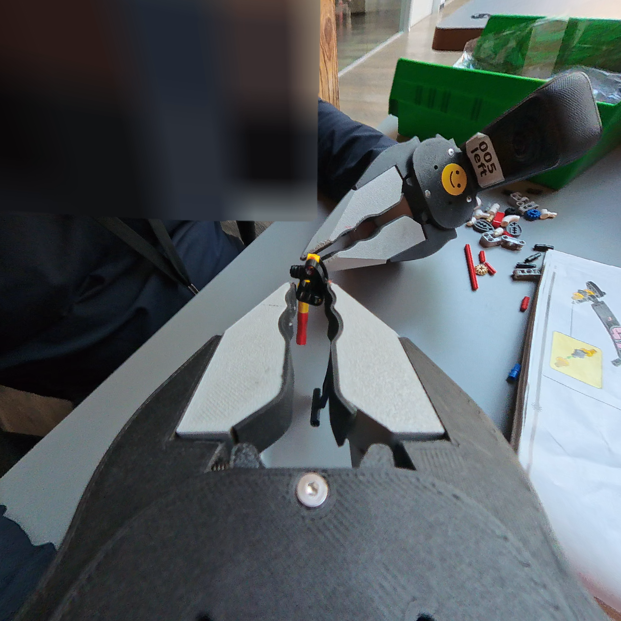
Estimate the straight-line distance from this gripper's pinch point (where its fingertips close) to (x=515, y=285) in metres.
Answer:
0.233

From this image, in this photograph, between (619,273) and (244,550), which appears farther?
(619,273)

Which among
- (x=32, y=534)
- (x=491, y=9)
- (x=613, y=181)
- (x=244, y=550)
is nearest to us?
(x=244, y=550)

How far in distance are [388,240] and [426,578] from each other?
0.194 m

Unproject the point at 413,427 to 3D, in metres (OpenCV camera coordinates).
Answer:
(0.026, 0.029, 0.065)

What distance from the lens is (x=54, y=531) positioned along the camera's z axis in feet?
0.656

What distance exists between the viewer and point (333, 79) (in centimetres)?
84.1

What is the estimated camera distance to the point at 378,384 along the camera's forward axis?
0.251ft

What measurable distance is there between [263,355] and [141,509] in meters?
0.046

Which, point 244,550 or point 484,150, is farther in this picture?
point 484,150

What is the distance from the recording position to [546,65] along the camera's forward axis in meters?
0.393

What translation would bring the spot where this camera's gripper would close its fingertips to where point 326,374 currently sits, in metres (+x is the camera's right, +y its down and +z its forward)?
(0.015, 0.071, 0.081)

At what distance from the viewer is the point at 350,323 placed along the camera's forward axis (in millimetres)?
102

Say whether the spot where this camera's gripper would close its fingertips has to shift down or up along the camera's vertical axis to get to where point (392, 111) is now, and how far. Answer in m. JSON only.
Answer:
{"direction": "up", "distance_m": 0.320}

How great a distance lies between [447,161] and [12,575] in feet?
1.391

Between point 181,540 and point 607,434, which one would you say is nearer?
point 181,540

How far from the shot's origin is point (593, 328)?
0.216 metres

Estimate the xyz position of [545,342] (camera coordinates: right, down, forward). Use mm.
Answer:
(189, 25, 210)

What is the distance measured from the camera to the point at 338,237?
19.2 centimetres

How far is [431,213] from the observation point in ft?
0.687

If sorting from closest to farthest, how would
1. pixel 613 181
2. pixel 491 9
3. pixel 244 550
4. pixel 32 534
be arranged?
pixel 244 550 < pixel 32 534 < pixel 613 181 < pixel 491 9

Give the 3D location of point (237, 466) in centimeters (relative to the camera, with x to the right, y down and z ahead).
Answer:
(-1.6, 3.4, 5.6)

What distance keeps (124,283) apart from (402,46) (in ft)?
14.193

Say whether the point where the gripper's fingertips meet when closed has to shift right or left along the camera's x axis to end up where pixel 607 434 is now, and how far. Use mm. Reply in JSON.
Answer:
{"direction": "right", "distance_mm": 195}

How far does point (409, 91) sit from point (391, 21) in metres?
4.832

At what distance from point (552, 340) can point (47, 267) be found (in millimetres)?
450

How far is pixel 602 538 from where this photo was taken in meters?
0.142
